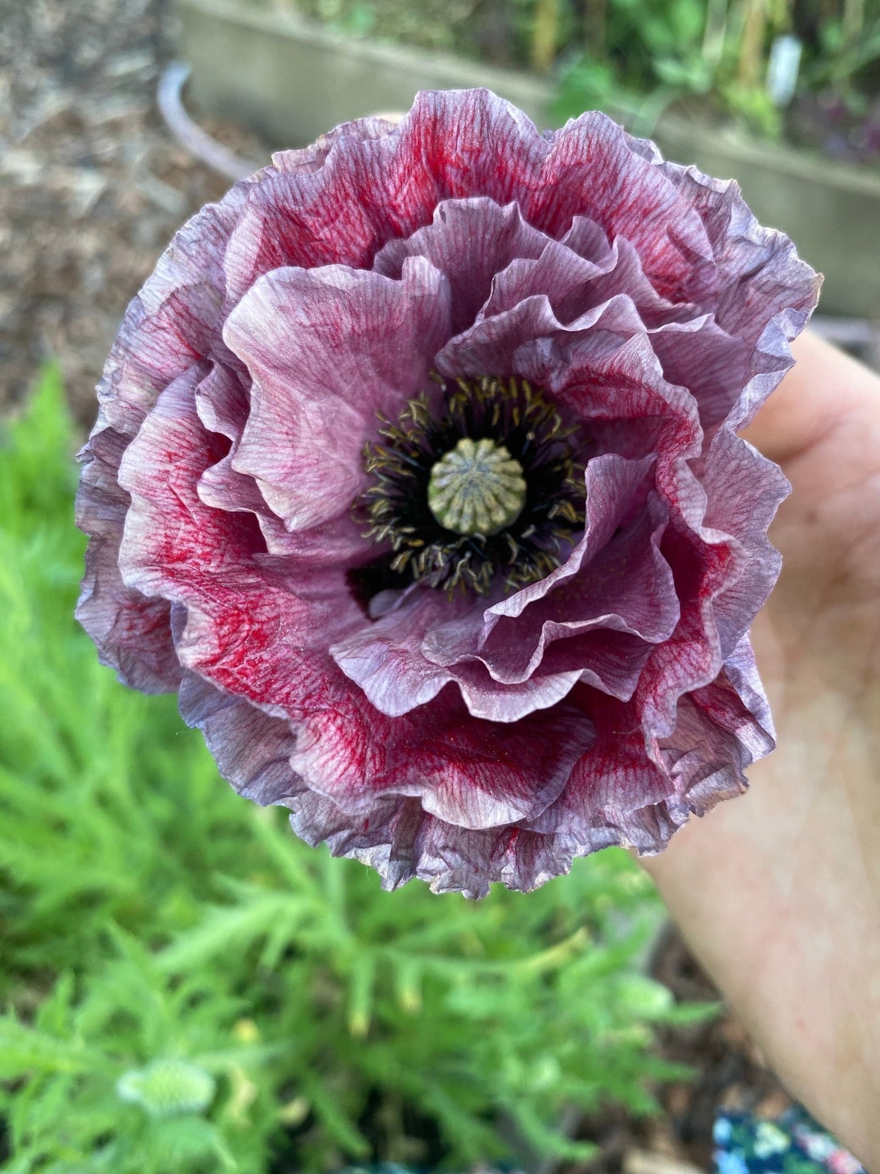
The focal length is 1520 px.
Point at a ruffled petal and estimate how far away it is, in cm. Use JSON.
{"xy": [330, 377], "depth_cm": 17.1}
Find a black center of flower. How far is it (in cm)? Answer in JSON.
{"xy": [472, 488], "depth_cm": 18.2}
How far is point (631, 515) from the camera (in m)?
0.169
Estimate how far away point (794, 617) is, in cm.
20.6
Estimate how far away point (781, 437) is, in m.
0.205
